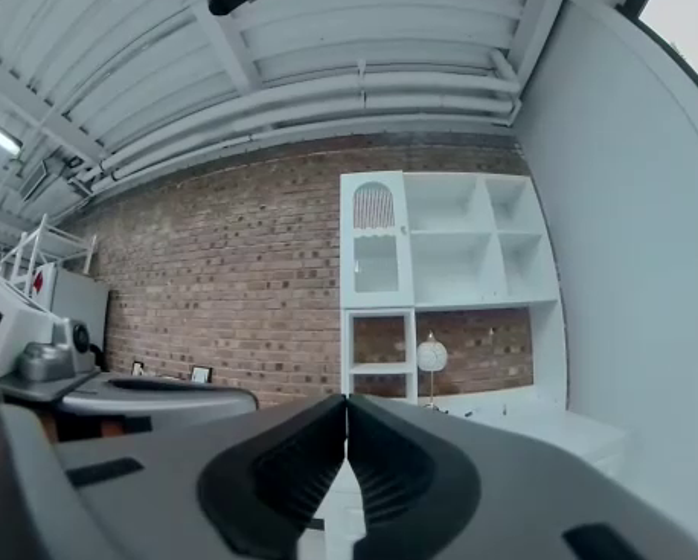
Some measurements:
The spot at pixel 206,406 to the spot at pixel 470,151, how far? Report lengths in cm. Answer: Around 188.3 cm
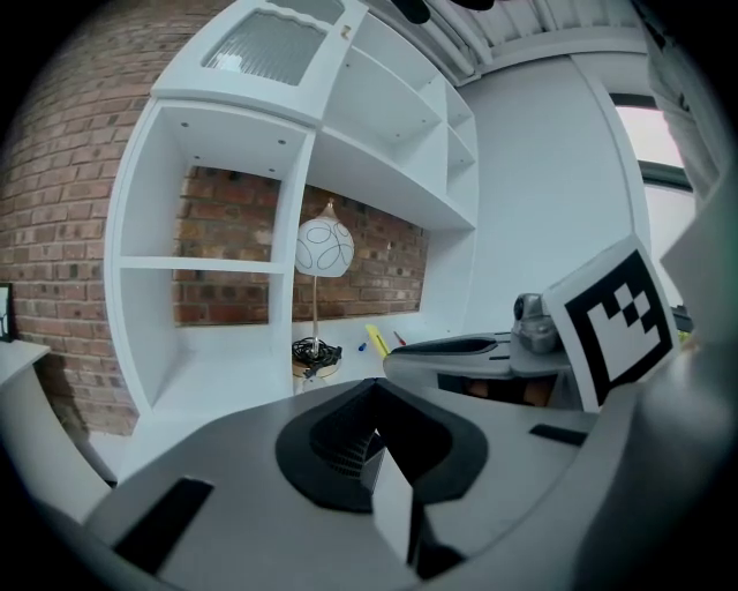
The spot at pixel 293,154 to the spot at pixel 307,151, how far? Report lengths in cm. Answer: Around 8.0 cm
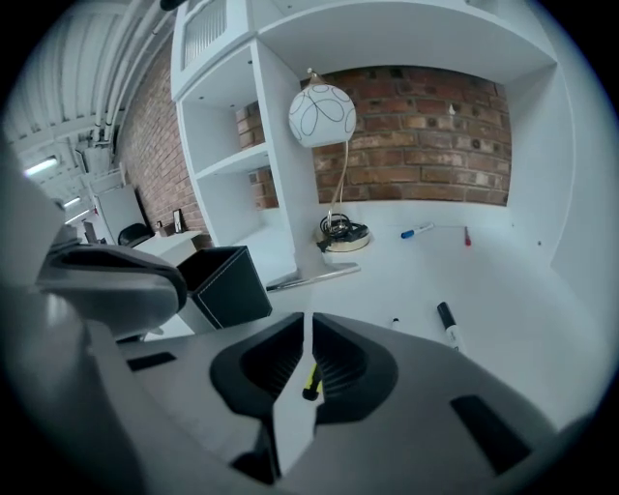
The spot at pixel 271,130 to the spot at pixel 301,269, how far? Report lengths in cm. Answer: Around 26.3 cm
